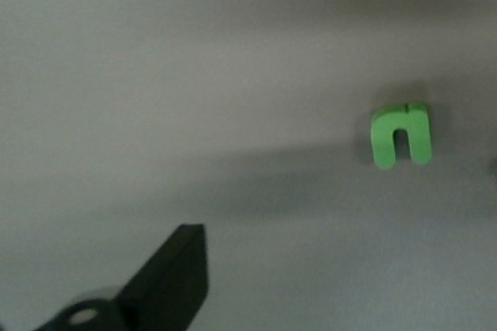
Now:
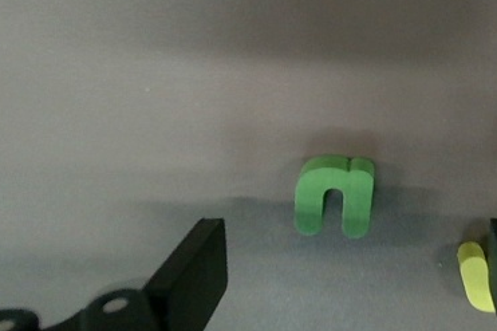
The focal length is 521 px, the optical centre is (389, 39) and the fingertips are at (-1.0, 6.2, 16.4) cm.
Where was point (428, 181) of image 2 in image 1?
[473, 112]
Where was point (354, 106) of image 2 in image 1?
[403, 63]
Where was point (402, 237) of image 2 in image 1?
[460, 158]
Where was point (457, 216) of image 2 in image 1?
out of view
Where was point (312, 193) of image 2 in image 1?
[383, 134]
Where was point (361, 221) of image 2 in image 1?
[425, 151]
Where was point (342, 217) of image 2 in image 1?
[410, 149]
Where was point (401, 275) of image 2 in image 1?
[463, 188]
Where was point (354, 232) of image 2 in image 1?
[421, 160]
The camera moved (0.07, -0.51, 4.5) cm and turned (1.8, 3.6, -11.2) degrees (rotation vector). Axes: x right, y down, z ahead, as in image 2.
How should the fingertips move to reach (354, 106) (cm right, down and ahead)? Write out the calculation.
In image 1: (403, 63)
Lens distortion: small
Corrected for the turn = (403, 63) rotated by (-1.8, -3.6, 11.2) degrees = (364, 78)
Disparity in y = 78 - 106 = -28 px
Pixels from centre = 78 - 39 = 39 px
Depth = (focal length * move down - pixels from centre * move ahead) / disparity = (521 * (-0.51) - 39 * 4.5) / (-28) = (-265.71 - 175.5) / (-28) = -441.21 / (-28) = 15.8 cm
Right of the camera = (x - centre x) * depth / focal length = (354 - 389) * 15.8 / 521 = -1.1 cm
Down from the camera = (y - centre y) * depth / focal length = (106 - 39) * 15.8 / 521 = 2.0 cm
Offset = (right, down, depth) - fingertips = (-1.1, 2.0, 15.8) - (-1.0, 6.2, 16.4) = (-0.1, -4.2, -0.6) cm
Would the fingertips close on that exact spot? no
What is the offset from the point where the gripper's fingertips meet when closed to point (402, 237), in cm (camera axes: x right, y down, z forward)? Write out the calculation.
In image 1: (460, 158)
Lens distortion: small
Corrected for the turn = (460, 158) rotated by (-1.8, -3.6, 11.2) degrees = (401, 183)
Disparity in y = 183 - 237 = -54 px
Pixels from centre = 183 - 39 = 144 px
Depth = (focal length * move down - pixels from centre * move ahead) / disparity = (521 * (-0.51) - 144 * 4.5) / (-54) = (-265.71 - 648) / (-54) = -913.71 / (-54) = 16.9 cm
Right of the camera = (x - centre x) * depth / focal length = (402 - 389) * 16.9 / 521 = 0.4 cm
Down from the camera = (y - centre y) * depth / focal length = (237 - 39) * 16.9 / 521 = 6.4 cm
Offset = (right, down, depth) - fingertips = (0.4, 6.4, 16.9) - (-1.0, 6.2, 16.4) = (1.4, 0.2, 0.5) cm
Would the fingertips close on that exact spot? yes
